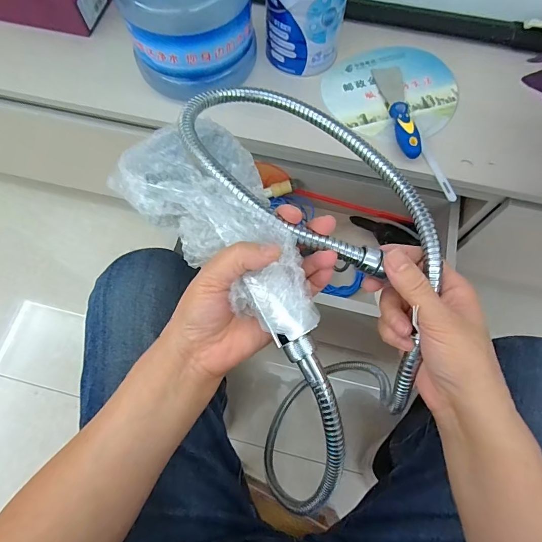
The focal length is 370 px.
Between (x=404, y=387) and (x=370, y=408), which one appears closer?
(x=404, y=387)

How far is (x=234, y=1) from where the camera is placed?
0.513 m

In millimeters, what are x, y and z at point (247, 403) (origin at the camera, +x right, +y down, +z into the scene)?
(-51, 290, 813)

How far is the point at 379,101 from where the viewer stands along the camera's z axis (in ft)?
2.049

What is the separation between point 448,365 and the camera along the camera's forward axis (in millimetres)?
243

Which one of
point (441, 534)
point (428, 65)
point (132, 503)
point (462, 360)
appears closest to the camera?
point (462, 360)

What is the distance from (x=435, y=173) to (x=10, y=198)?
1.161 metres

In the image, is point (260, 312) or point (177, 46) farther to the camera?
point (177, 46)

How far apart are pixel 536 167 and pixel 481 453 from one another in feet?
1.617

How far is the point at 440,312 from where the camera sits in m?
0.243

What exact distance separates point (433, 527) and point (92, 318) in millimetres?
383

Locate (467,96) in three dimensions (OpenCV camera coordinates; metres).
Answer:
(0.330, -0.292, 0.626)

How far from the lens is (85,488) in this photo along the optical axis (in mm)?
248

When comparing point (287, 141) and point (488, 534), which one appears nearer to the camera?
point (488, 534)

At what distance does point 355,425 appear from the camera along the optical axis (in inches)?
29.82

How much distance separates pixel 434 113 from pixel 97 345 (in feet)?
1.993

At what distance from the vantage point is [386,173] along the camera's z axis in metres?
0.313

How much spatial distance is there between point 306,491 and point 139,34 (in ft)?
2.829

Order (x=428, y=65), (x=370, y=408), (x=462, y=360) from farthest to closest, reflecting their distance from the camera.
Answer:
(x=370, y=408), (x=428, y=65), (x=462, y=360)

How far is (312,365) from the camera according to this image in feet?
0.842

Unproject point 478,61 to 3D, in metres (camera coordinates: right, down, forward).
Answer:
(0.365, -0.369, 0.655)

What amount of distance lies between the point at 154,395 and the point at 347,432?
601mm

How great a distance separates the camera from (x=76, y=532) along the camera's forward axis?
0.246 m
